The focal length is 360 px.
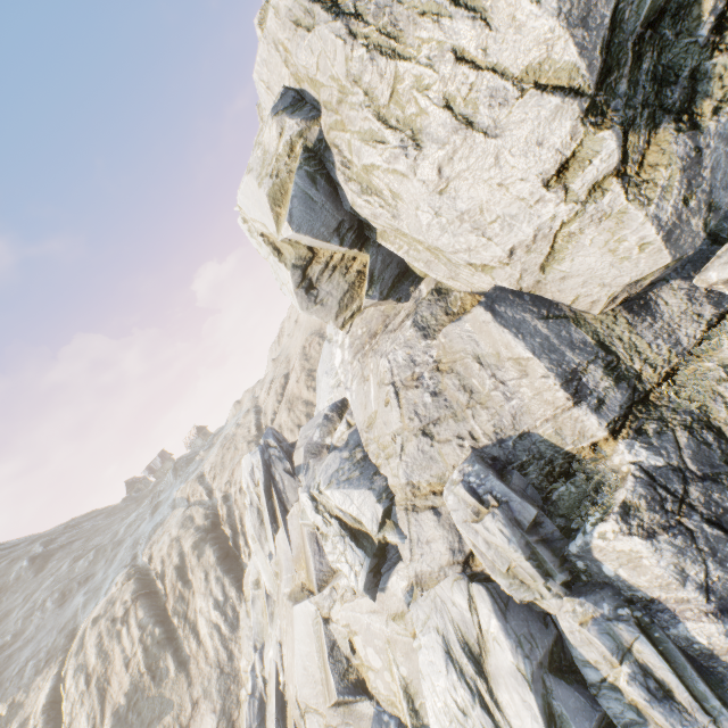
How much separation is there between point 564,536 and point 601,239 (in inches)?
316

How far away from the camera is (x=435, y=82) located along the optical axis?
9.12m

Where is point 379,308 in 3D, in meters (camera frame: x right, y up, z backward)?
(0.71, 2.54, -16.73)

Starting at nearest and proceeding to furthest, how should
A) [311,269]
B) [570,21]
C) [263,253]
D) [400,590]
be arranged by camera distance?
[570,21]
[400,590]
[311,269]
[263,253]

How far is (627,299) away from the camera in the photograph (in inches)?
394

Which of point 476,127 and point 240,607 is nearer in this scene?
point 476,127

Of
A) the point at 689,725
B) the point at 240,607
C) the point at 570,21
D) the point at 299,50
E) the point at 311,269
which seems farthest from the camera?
the point at 240,607

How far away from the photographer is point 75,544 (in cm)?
6950

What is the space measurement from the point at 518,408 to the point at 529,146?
7133 millimetres

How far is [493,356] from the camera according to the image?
38.6 feet

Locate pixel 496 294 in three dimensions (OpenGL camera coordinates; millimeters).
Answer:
(4281, 2260, -11758)

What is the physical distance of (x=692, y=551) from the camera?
325 inches

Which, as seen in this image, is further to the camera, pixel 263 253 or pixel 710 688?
pixel 263 253

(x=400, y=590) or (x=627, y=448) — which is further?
(x=400, y=590)

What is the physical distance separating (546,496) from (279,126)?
15184 millimetres

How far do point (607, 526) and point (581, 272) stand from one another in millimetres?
6638

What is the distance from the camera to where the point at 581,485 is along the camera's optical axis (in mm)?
9992

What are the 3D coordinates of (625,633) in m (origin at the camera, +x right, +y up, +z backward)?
(6.14, -6.33, -8.56)

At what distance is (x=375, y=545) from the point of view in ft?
48.1

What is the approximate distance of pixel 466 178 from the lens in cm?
989

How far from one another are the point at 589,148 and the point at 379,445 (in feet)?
39.0

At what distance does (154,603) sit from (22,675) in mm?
19523

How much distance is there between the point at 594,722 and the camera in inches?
337
